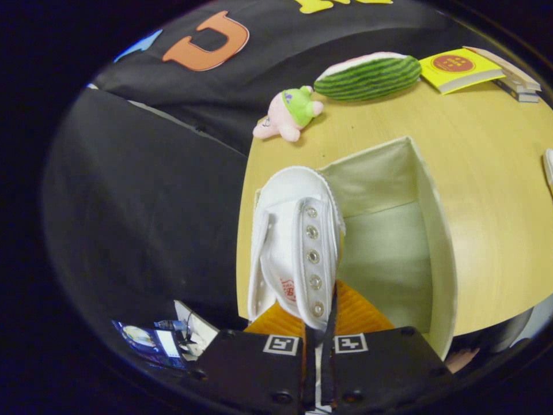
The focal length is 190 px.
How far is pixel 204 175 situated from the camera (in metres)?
0.822

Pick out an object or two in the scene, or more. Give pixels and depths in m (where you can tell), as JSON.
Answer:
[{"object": "green striped watermelon-shaped cushion", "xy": [368, 76], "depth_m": 0.273}, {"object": "wooden desk", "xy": [495, 173]}, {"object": "small pink plush toy", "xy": [287, 115], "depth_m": 0.435}, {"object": "yellow book", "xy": [460, 69]}, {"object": "open storage box", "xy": [437, 230]}, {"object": "white high-top shoe", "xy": [293, 242]}]

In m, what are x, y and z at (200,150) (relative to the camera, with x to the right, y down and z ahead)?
(-0.378, -0.306, 0.795)

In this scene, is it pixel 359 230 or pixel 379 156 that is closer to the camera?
pixel 379 156

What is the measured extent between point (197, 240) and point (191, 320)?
0.441 m

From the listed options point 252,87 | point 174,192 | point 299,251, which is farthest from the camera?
point 174,192

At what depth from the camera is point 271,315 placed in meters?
0.096

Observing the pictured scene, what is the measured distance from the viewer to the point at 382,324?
0.069 metres

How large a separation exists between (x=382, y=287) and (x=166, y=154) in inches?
35.43

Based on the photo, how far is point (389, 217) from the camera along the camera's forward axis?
26.0 centimetres

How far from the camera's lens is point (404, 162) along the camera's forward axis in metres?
0.157

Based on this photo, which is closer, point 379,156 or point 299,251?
point 299,251

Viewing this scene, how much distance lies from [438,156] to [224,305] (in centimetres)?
112.4

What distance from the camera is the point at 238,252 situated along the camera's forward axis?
493 mm

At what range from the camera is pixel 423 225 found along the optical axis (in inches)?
8.47

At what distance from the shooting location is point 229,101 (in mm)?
631

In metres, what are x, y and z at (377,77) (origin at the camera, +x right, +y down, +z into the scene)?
(0.202, -0.346, 0.268)

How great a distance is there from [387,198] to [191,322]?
36.01 inches
